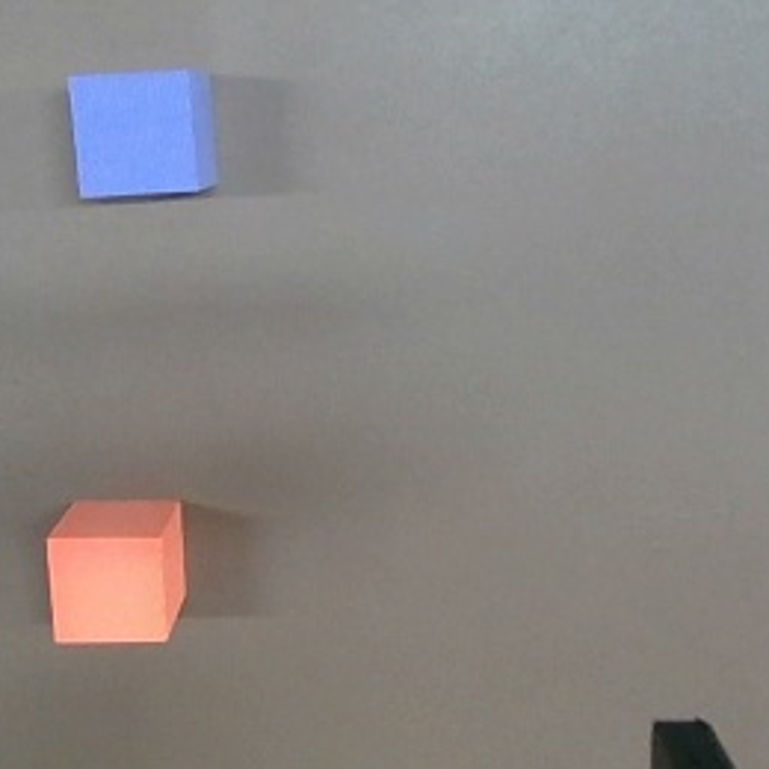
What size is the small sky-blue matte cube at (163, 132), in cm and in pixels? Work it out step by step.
Physical size ≈ 6.8 cm
Opposite edges: (74, 138), (213, 130)
Apparent size = sqrt((213 - 74)^2 + (138 - 130)^2) = 139 px
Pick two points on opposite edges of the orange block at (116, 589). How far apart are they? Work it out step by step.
Physical size ≈ 7.6 cm
Opposite edges: (116, 501), (116, 640)
Apparent size = 640 - 501 = 139 px
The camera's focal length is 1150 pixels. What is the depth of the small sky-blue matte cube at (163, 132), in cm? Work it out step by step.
Depth = focal length * physical size / apparent size = 1150 * 6.8 / 139 = 56.3 cm
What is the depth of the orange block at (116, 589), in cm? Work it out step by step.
Depth = focal length * physical size / apparent size = 1150 * 7.6 / 139 = 62.9 cm
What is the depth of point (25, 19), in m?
0.612
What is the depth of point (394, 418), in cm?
65.2
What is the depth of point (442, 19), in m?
0.609
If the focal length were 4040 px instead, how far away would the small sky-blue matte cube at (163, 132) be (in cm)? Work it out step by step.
Depth = focal length * physical size / apparent size = 4040 * 6.8 / 139 = 197.6 cm
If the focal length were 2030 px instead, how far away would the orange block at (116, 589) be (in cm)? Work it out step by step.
Depth = focal length * physical size / apparent size = 2030 * 7.6 / 139 = 111.0 cm
